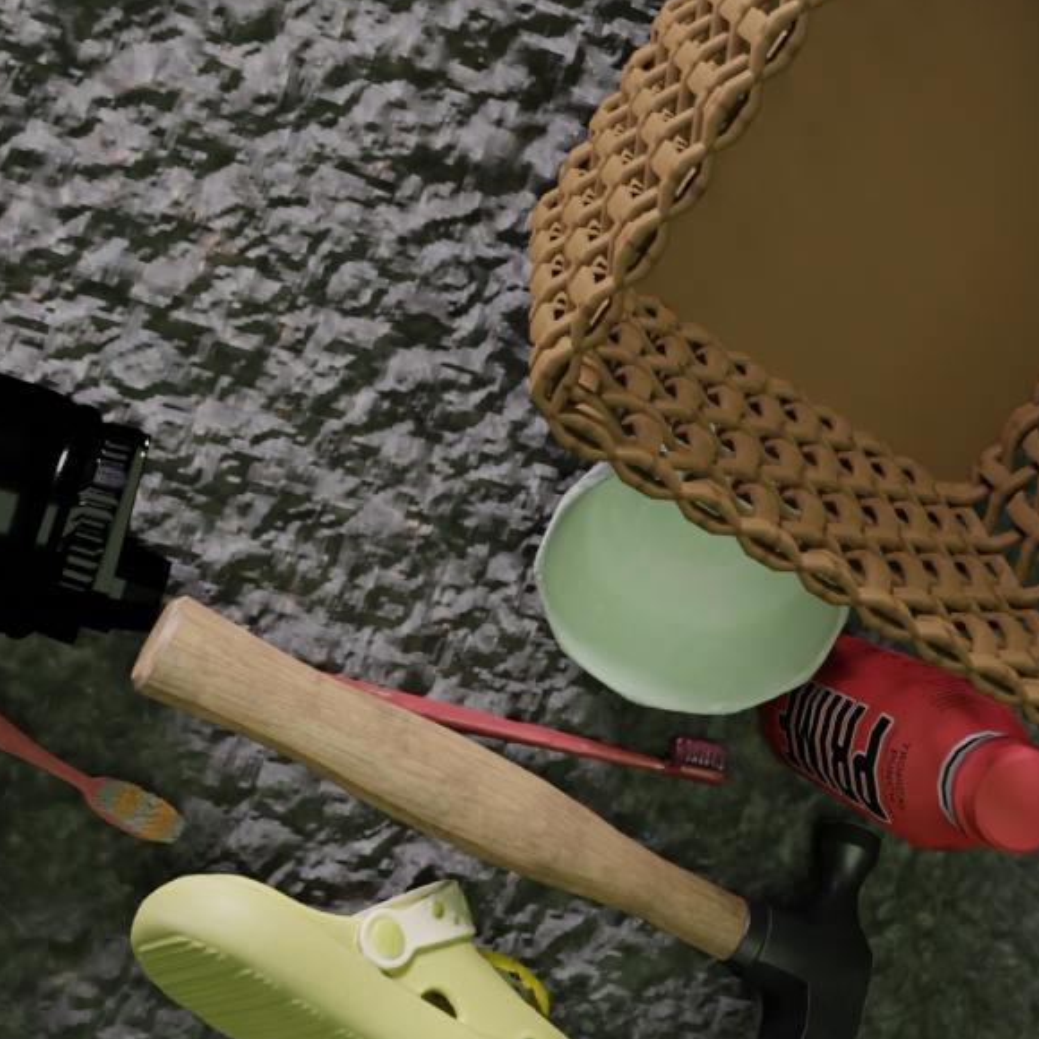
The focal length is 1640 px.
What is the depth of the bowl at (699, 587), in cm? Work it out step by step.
Edges: (549, 520), (814, 673)
True span: about 11.7 cm
Span in pixels = sqrt((814 - 549)^2 + (673 - 520)^2) = 306 px
Depth = focal length * true span / span in pixels = 1640 * 11.7 / 306 = 62.7 cm
